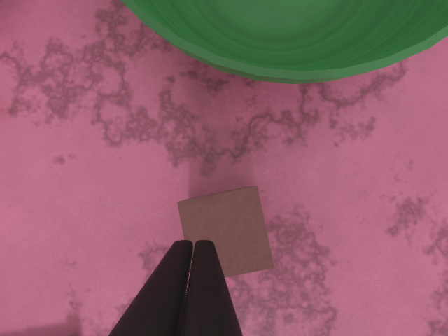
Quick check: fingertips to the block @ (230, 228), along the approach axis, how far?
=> 0.8 inches
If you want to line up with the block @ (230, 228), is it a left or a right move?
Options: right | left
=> right
